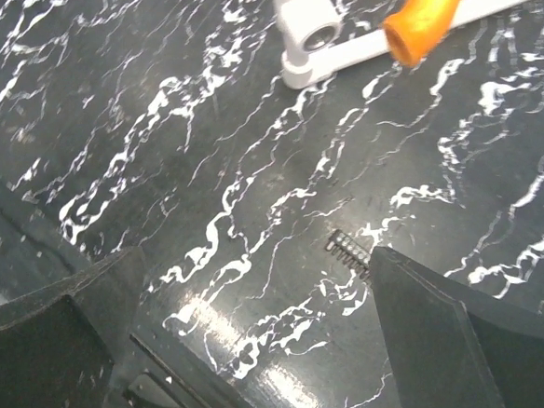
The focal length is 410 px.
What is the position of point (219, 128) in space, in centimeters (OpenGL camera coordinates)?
(-5.9, 8.4, -44.9)

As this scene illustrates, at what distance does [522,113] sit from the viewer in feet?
1.424

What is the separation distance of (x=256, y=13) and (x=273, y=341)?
36.7cm

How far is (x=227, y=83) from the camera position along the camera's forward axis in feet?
1.498

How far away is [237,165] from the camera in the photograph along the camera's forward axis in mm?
441

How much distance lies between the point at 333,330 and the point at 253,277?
97 mm

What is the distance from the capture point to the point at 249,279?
420 mm

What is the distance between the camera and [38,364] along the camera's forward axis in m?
0.078

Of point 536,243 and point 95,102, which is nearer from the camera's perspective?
point 536,243

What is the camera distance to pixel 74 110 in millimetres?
461

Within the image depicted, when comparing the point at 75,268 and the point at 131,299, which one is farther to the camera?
the point at 75,268

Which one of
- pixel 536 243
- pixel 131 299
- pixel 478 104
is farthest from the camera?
pixel 478 104

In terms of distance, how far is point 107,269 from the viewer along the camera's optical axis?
0.114 meters

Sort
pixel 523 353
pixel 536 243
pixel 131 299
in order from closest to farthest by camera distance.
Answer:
pixel 523 353 → pixel 131 299 → pixel 536 243

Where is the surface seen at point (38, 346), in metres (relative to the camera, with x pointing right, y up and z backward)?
(-0.046, -0.028, -0.078)

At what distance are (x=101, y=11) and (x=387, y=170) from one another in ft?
1.270

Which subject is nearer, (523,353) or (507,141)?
(523,353)

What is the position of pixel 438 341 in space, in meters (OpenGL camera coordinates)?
(0.038, -0.032, -0.094)

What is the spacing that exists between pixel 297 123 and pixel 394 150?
4.25 inches

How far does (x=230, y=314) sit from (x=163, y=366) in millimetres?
88

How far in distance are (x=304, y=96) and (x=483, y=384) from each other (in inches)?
15.91

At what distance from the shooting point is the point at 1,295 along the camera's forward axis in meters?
0.430

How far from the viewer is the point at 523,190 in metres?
0.421
